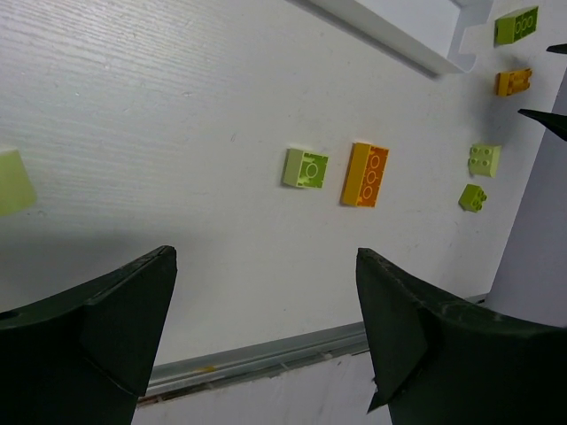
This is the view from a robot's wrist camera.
What distance is the yellow toy block at (368, 158) from the camera at (cm)? A rough figure will do. About 35cm
What distance is the white tray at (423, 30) from the camera at (cm)? A rough figure will do. About 37cm
What distance is the one-stud lime brick at (306, 167) from the camera at (cm)? A rough figure will do. About 31cm
Does the ray from the fingers go within 5cm of the one-stud lime brick at (306, 167)? Answer yes or no. No
What lateral correction lines the TCP up with the yellow toy block at (368, 158) (cm)? A rough figure will do. 10cm right
